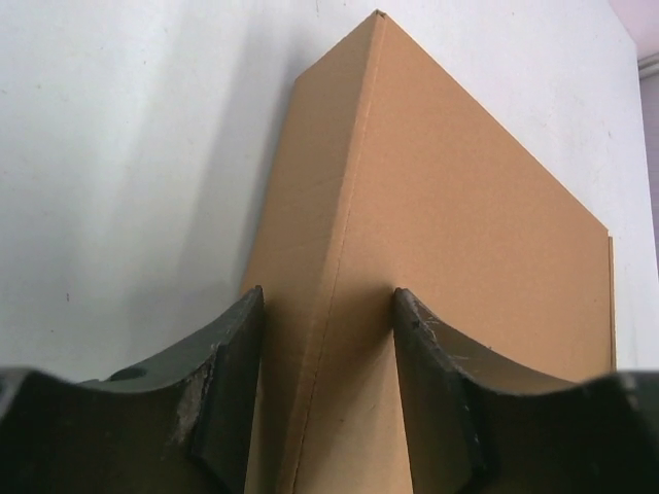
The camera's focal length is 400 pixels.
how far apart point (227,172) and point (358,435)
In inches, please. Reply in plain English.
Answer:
Estimated: 4.7 in.
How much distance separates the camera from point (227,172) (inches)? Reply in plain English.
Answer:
About 7.0 in from the camera.
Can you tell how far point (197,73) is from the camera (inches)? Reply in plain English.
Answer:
It's about 6.8 in away.
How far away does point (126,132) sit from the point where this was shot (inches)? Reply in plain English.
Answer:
About 6.0 in.
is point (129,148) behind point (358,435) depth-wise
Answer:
Yes
